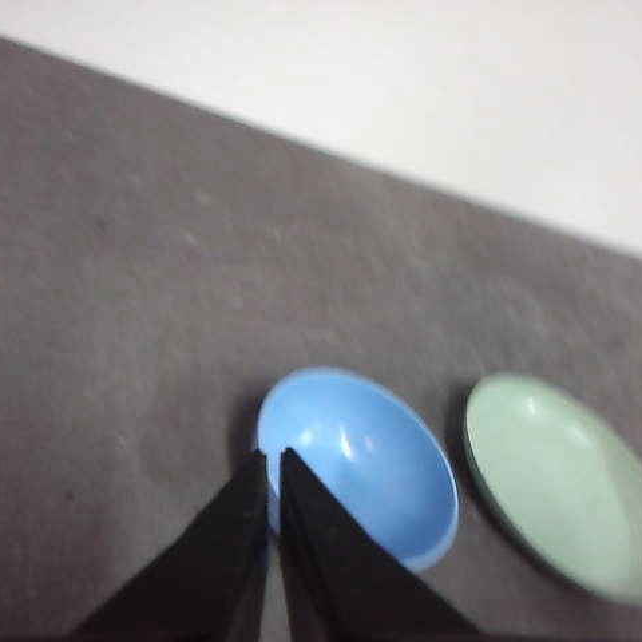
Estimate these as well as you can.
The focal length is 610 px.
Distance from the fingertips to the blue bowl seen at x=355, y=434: 30.8cm.
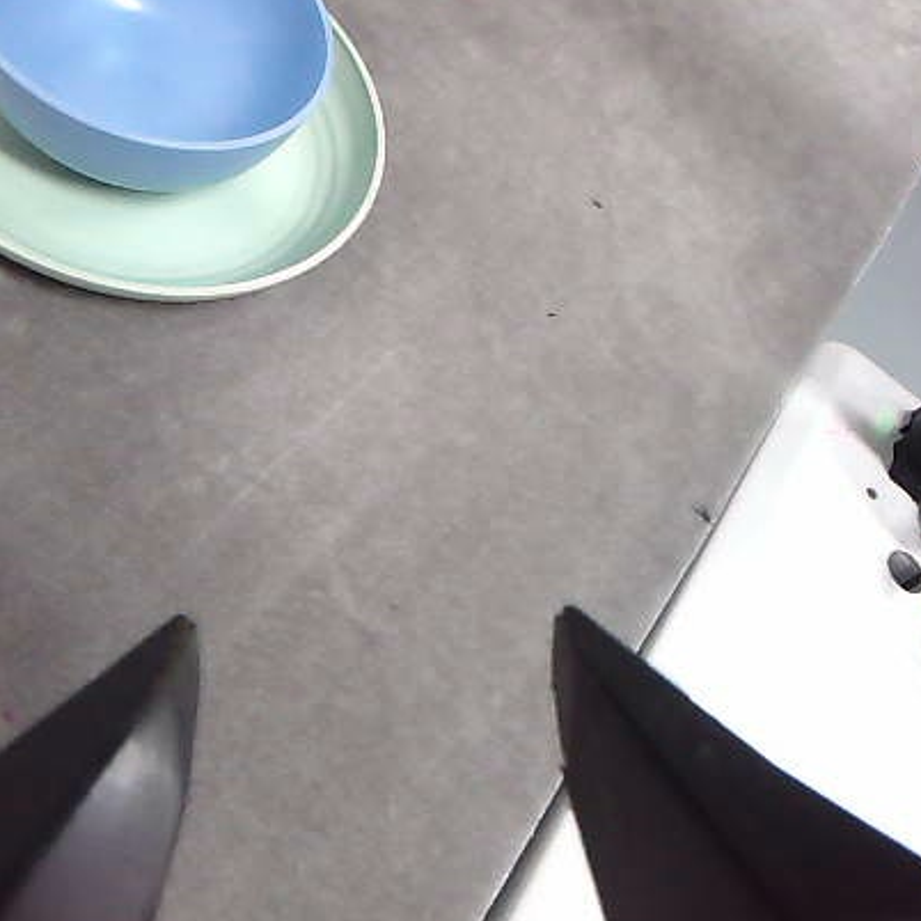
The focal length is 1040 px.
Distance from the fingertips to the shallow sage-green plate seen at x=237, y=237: 30.2cm.
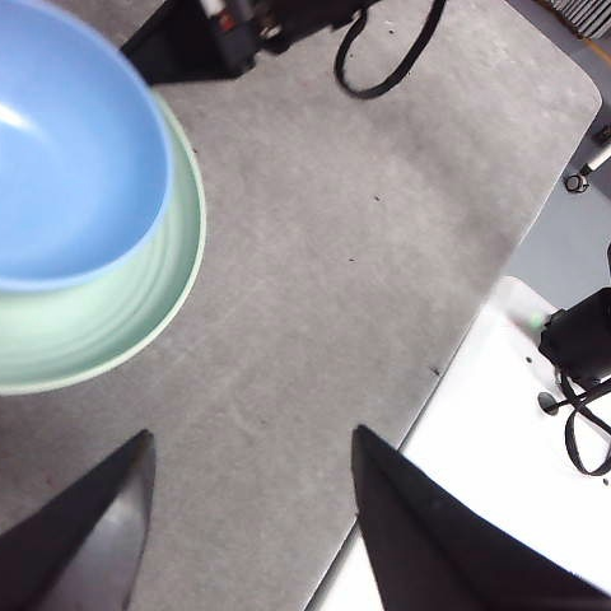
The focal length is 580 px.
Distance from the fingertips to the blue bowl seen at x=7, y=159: 22.5cm.
